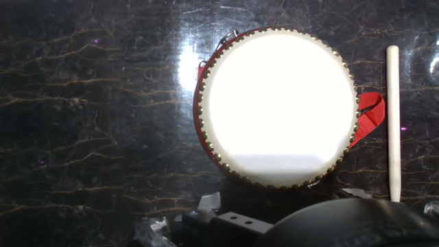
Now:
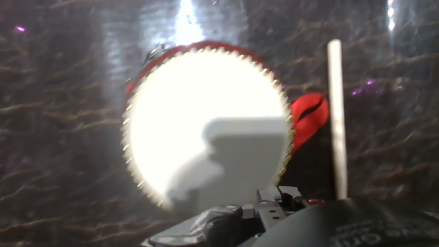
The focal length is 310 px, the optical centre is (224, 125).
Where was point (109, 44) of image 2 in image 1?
[185, 33]
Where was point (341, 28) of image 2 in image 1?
[399, 36]
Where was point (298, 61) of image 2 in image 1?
[357, 62]
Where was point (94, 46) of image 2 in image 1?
[172, 34]
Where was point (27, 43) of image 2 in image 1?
[114, 25]
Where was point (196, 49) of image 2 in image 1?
[272, 29]
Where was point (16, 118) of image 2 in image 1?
[95, 90]
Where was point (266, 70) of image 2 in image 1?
[335, 55]
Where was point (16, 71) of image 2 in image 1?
[102, 49]
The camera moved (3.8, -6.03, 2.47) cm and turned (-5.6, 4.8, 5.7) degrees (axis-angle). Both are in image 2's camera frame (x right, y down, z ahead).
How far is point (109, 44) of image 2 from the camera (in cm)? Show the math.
Match in image 1: (185, 33)
Lens distortion: small
With the camera's turn undone = (185, 33) rotated by (5.6, -4.8, -5.7) degrees = (145, 3)
Shift in y = 3 − 44 = -41 px
Pixels from centre = 3 − 125 = -122 px
Depth = (focal length × move down − pixels from centre × move ahead) / shift = (310 × (-6.03) − (-122) × 2.47) / (-41) = (-1869.3 − (-301.34)) / (-41) = -1567.96 / (-41) = 38.2 cm
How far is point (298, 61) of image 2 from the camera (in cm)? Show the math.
Match in image 1: (357, 62)
Lens distortion: small
With the camera's turn undone = (357, 62) rotated by (5.6, -4.8, -5.7) degrees = (322, 21)
Shift in y = 21 − 61 = -40 px
Pixels from centre = 21 − 125 = -104 px
Depth = (focal length × move down − pixels from centre × move ahead) / shift = (310 × (-6.03) − (-104) × 2.47) / (-40) = (-1869.3 − (-256.88)) / (-40) = -1612.42 / (-40) = 40.3 cm
